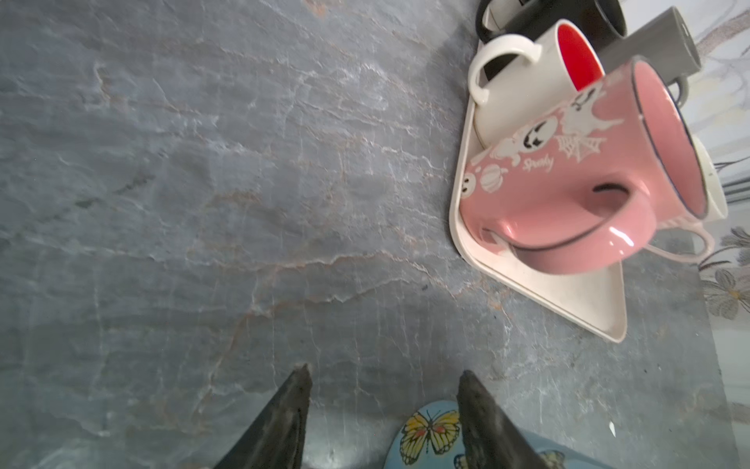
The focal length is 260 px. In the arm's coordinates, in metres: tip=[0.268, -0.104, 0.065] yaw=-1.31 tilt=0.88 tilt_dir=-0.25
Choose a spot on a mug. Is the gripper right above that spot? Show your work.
Mug: pixel (556, 67)
Where the gripper would land: (326, 358)
Gap right in the picture ≈ 0.127 m
Gap up in the picture ≈ 0.176 m
Picture right, in the arm's axes = (cos(yaw), sin(yaw)) = (cos(-1.31), sin(-1.31)) = (0.258, -0.966)
Picture up, in the arm's axes = (-sin(yaw), cos(yaw)) = (0.966, 0.258)
Move = gap right · picture right + gap up · picture up = 0.127 · (0.258, -0.966) + 0.176 · (0.966, 0.258) = (0.203, -0.077) m
Target = tip + move = (0.268, -0.104) + (0.203, -0.077) = (0.471, -0.181) m
Length of the move = √(0.203² + (-0.077)²) = 0.217 m
Lined up (within 0.02 m)? 0.217 ≥ 0.02, so no
